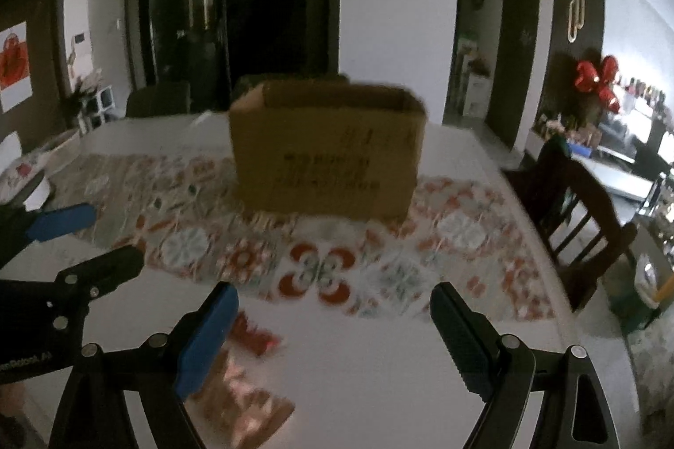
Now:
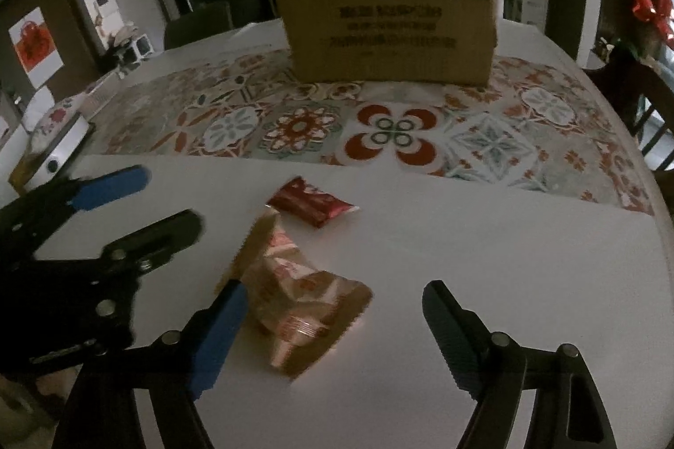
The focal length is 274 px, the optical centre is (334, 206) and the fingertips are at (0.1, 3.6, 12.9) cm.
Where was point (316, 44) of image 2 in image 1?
[259, 181]
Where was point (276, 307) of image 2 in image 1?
[233, 414]
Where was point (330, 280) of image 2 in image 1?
[267, 396]
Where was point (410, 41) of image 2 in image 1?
[340, 186]
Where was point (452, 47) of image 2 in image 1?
[377, 189]
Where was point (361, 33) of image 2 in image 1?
[299, 178]
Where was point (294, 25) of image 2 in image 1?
[243, 162]
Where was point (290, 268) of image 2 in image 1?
[240, 386]
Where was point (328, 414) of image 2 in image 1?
out of view
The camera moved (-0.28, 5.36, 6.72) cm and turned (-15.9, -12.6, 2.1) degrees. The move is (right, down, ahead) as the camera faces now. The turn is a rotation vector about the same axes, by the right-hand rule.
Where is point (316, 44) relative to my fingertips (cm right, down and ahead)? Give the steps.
Match in image 1: (259, 181)
Lens distortion: too large to triangulate
Depth ≈ 26.0 cm
Right of the camera ≈ -2.0 cm
Down from the camera ≈ -17.8 cm
Offset = (right, down, depth) - fingertips = (-2.0, -17.8, 26.0) - (0.1, 3.6, 12.9) = (-2.1, -21.4, 13.1) cm
Between the fingers? no
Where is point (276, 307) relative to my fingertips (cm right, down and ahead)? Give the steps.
Match in image 1: (233, 414)
Lens distortion: too large to triangulate
Depth ≈ 12.0 cm
Right of the camera ≈ -2.7 cm
Down from the camera ≈ 4.7 cm
Offset = (right, down, depth) - fingertips = (-2.7, 4.7, 12.0) - (0.1, 3.6, 12.9) = (-2.8, 1.1, -0.9) cm
Between the fingers? maybe
